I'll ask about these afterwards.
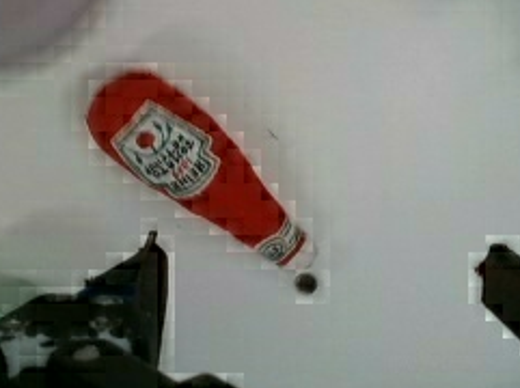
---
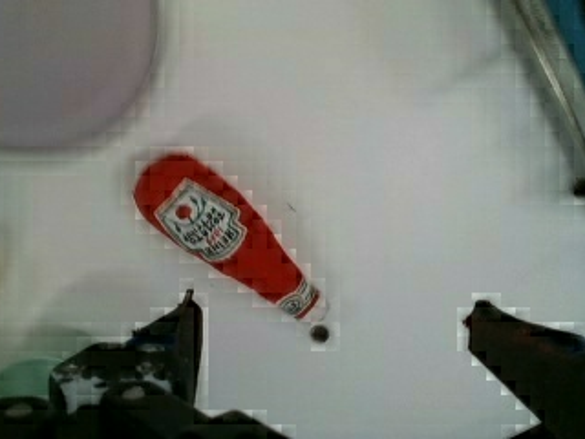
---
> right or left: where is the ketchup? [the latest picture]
left
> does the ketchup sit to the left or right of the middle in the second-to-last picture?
left
